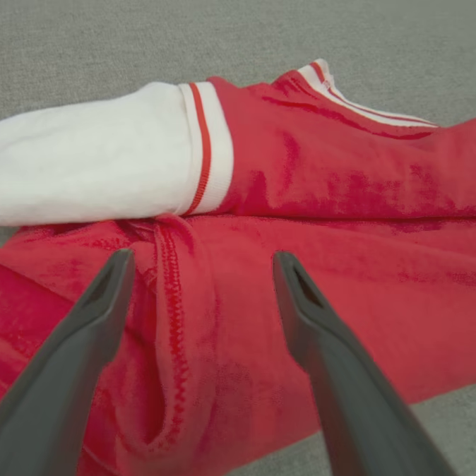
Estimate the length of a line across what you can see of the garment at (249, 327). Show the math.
Physical size ≈ 13.0 cm
Edges: (178, 135), (292, 442)
Size in the image = √((292 - 178)² + (442 - 135)²) = 327 px
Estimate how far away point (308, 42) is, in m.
0.24
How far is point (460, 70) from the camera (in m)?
0.25
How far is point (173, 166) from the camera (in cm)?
14.0
